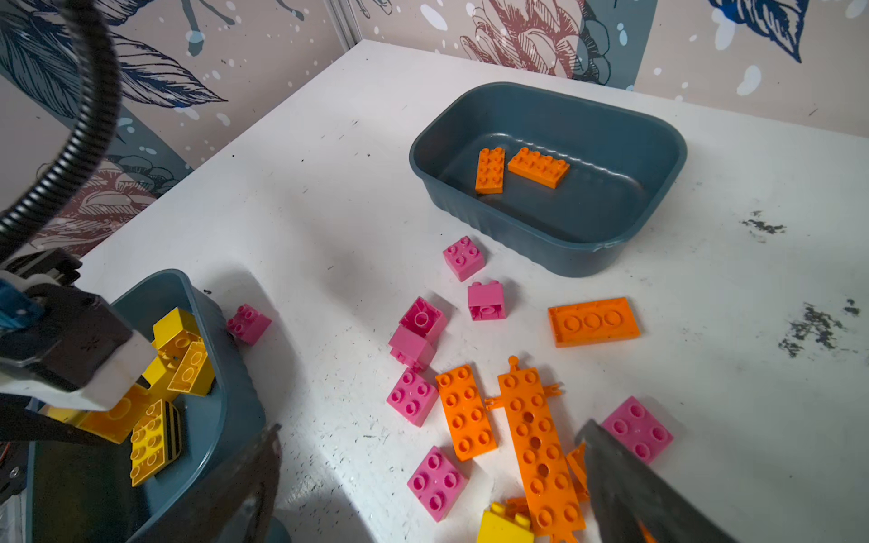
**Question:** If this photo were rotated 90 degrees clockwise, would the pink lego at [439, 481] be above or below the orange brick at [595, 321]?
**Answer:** above

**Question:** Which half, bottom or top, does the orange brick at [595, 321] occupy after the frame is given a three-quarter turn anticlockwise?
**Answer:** bottom

